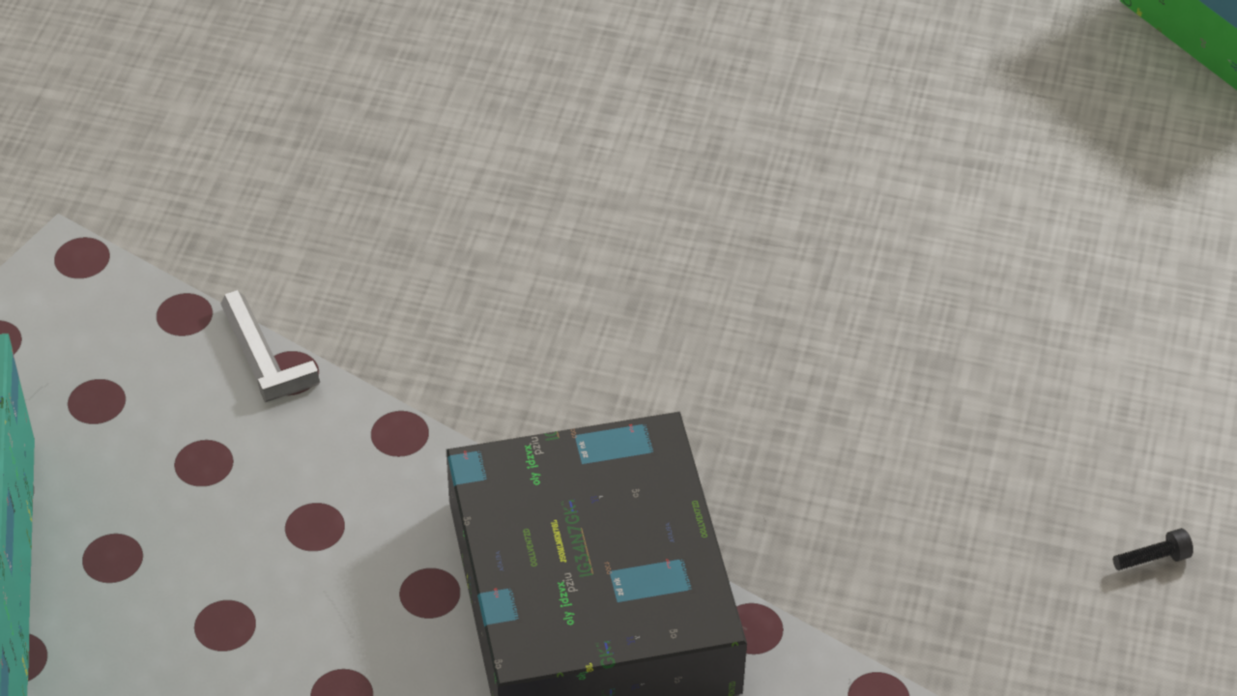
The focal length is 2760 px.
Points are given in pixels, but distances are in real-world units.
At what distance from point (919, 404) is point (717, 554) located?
108 millimetres

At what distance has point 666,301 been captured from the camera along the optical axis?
0.906 m

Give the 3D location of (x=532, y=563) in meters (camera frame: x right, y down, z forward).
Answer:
(-0.025, 0.062, 0.803)

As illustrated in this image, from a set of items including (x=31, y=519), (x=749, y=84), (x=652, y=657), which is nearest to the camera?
(x=652, y=657)

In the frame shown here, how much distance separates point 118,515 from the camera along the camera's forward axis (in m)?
0.847

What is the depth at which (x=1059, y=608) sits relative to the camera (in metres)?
0.830

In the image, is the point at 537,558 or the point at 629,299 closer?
the point at 537,558

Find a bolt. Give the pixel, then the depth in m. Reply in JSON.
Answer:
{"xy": [1170, 547], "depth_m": 0.837}

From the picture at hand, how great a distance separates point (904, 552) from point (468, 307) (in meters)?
0.167

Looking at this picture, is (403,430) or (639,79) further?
(639,79)

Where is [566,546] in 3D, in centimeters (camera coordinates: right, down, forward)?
(-1.5, 5.8, 80.7)

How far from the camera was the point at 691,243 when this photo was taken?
922 millimetres

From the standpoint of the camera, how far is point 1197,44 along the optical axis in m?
0.974

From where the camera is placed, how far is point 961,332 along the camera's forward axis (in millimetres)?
899

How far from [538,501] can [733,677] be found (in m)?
0.078

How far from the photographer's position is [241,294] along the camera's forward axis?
89.7 centimetres

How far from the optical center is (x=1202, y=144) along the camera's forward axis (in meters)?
0.953

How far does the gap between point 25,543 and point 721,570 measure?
208 mm
